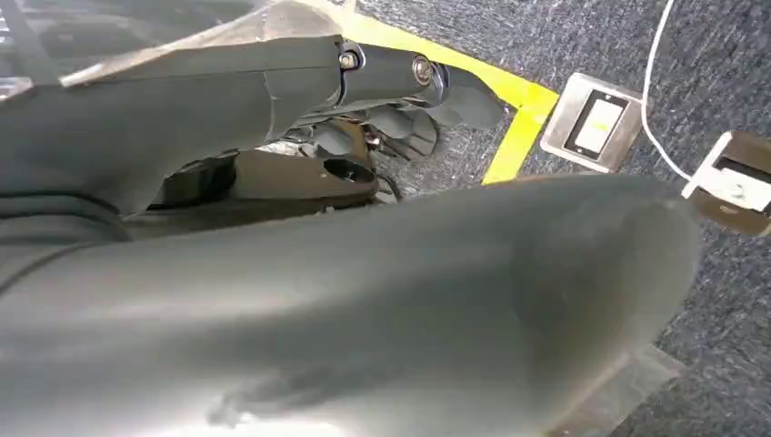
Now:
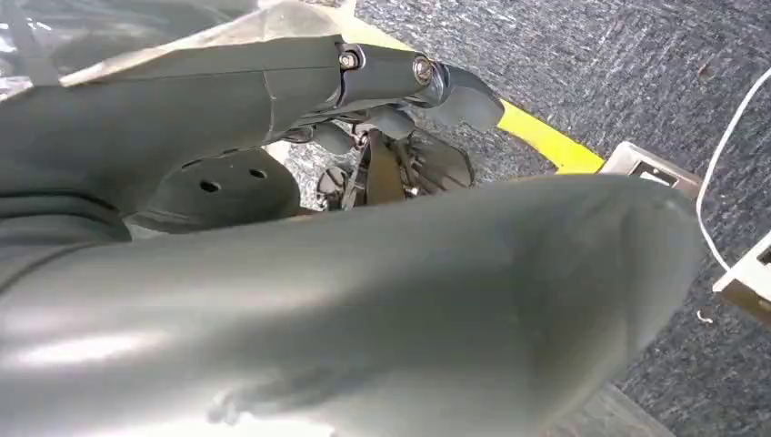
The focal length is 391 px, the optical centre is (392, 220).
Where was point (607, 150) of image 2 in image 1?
[560, 84]
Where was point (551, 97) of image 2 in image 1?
[501, 41]
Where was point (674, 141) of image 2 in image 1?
[620, 65]
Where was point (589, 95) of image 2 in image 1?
[536, 33]
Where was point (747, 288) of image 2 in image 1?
[708, 193]
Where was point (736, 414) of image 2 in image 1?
[715, 320]
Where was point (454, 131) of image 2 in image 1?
hidden
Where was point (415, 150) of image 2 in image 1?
hidden
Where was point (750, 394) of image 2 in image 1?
[725, 298]
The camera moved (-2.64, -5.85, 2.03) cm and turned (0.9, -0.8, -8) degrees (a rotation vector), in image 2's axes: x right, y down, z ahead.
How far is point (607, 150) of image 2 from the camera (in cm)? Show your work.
Same point in image 1: (560, 84)
Lens distortion: small
Without the rotation = (560, 84) rotated by (-0.9, 0.8, 8) degrees = (583, 115)
Parallax in y = 115 - 150 = -35 px
Pixels from centre = 115 - 220 = -105 px
Depth = (focal length × move down - pixels from centre × move ahead) / parallax = (391 × (-5.85) - (-105) × 2.03) / (-35) = (-2287.35 - (-213.15)) / (-35) = -2074.2 / (-35) = 59.3 cm
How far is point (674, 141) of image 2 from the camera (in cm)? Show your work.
Same point in image 1: (620, 65)
Lens distortion: small
Without the rotation = (620, 65) rotated by (-0.9, 0.8, 8) degrees = (645, 104)
Parallax in y = 104 - 141 = -37 px
Pixels from centre = 104 - 220 = -116 px
Depth = (focal length × move down - pixels from centre × move ahead) / parallax = (391 × (-5.85) - (-116) × 2.03) / (-37) = (-2287.35 - (-235.48)) / (-37) = -2051.87 / (-37) = 55.5 cm
